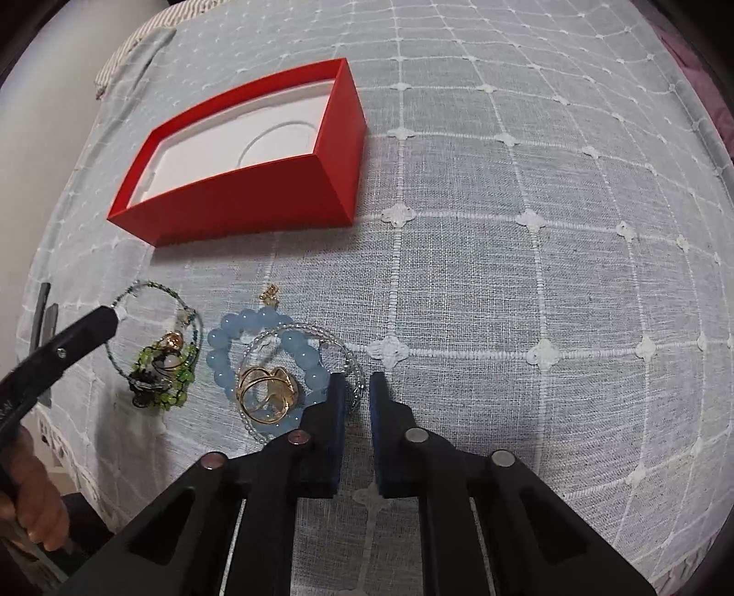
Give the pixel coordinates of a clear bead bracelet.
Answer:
(321, 335)

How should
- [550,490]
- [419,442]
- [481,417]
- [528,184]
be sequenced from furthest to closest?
[528,184], [481,417], [419,442], [550,490]

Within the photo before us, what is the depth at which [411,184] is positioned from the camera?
0.15 metres

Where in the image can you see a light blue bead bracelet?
[257,362]

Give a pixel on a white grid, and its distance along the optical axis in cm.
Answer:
(528, 275), 11.7 cm

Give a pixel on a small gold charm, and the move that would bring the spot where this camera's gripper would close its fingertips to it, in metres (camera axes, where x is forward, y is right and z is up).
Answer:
(271, 294), offset (0.019, -0.049, 0.045)

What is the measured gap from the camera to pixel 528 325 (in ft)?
0.36

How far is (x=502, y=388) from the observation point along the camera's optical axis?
108 millimetres

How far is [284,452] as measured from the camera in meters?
0.07

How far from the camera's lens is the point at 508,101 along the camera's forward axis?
15.3 centimetres

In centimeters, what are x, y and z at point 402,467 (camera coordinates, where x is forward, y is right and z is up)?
(6.9, 1.2, -4.4)

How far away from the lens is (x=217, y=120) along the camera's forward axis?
0.504 feet

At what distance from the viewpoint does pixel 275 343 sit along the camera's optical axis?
0.456 ft

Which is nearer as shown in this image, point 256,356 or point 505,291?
point 505,291

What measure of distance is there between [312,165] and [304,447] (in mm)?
102

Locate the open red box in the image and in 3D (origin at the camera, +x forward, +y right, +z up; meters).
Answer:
(239, 193), at (0.122, -0.059, 0.058)

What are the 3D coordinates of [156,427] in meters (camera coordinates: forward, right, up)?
(0.140, -0.135, -0.079)

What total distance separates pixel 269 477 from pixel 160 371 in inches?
5.46

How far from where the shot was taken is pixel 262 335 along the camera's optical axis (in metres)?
0.14

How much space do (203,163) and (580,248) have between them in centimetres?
23.1

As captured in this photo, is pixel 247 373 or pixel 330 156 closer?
pixel 330 156

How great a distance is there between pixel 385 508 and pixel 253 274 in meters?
0.14
